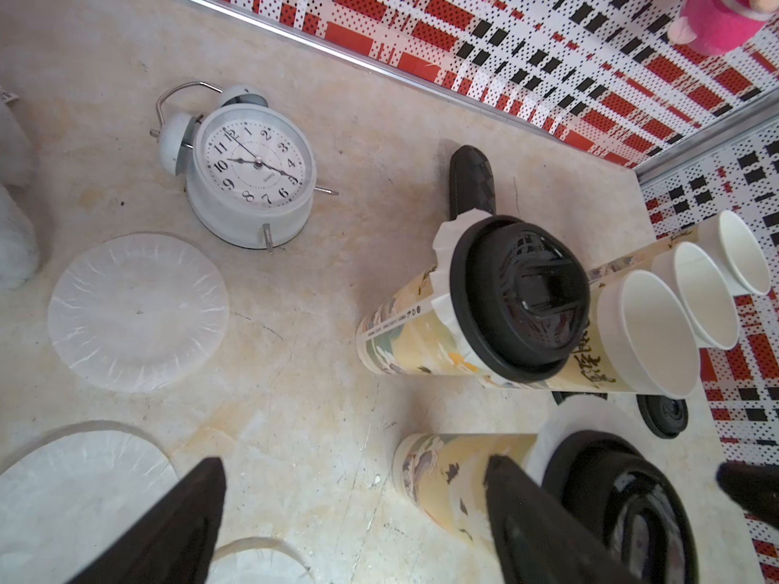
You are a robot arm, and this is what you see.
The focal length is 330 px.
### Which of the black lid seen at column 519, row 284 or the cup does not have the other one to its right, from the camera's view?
the cup

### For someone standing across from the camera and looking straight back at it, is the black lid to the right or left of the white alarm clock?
left

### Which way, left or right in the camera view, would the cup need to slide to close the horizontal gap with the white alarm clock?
left

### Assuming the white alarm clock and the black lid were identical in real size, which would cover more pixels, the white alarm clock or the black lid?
the black lid

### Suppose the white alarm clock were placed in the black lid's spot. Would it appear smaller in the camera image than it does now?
no

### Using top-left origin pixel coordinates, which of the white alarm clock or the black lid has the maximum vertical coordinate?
the black lid

